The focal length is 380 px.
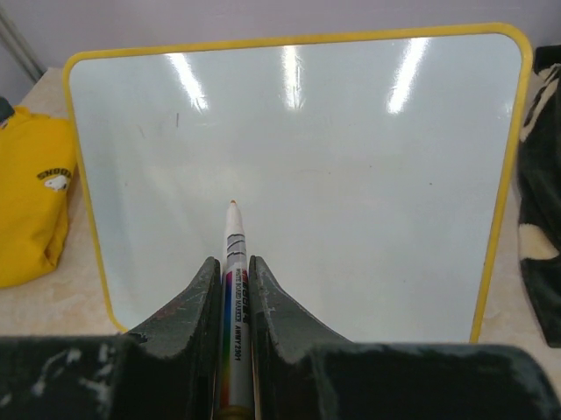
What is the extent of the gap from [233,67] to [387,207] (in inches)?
6.24

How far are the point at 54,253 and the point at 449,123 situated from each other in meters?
0.48

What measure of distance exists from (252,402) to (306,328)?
28mm

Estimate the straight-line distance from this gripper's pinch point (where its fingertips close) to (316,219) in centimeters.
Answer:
17.2

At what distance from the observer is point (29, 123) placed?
1.776 feet

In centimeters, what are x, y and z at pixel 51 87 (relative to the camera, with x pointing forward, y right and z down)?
(72.8, -46.6, -24.9)

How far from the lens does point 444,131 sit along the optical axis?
0.902ft

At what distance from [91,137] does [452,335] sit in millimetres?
354

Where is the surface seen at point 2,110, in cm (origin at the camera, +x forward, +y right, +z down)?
(21.9, -17.2, -6.2)

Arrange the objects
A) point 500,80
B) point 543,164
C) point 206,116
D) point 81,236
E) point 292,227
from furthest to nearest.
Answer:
point 81,236
point 543,164
point 292,227
point 206,116
point 500,80

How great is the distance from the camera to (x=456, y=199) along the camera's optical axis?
289mm

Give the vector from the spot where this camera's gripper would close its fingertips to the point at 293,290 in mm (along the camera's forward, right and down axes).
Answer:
(192, 28, 50)

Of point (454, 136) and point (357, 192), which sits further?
point (357, 192)

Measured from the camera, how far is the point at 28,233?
0.46 m

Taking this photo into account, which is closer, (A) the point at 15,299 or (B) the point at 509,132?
(B) the point at 509,132

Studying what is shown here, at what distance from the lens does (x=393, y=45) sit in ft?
0.86

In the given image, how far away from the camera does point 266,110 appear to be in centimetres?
29.0

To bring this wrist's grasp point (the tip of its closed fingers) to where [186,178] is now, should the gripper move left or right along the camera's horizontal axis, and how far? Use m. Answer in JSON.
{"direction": "left", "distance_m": 0.064}

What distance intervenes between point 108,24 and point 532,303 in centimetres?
76.7

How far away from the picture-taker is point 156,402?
49 millimetres

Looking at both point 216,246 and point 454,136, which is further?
point 216,246

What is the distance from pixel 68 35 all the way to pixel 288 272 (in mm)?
692

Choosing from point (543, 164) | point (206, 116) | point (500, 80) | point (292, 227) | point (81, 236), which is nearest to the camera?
point (500, 80)

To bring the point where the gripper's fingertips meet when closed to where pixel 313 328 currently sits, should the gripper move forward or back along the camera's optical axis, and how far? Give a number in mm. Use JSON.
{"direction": "back", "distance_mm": 67}

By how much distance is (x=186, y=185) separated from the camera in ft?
1.05

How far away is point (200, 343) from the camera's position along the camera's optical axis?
7.1cm

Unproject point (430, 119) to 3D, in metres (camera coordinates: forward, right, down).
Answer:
(0.274, 0.104, -0.063)
